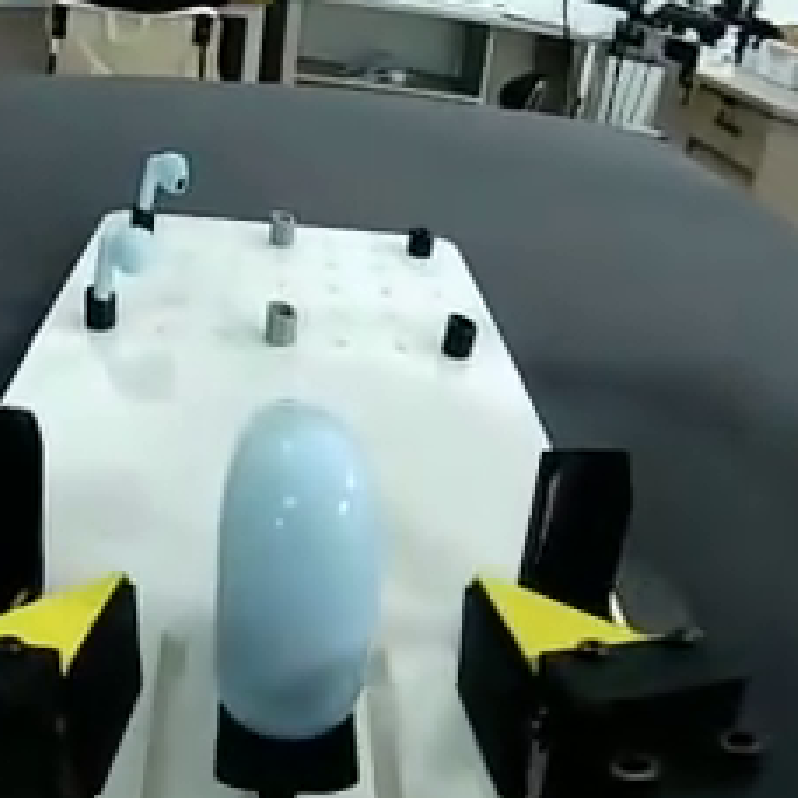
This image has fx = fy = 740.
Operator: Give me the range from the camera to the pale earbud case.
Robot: 9.4 cm
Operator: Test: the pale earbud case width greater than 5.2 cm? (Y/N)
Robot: N
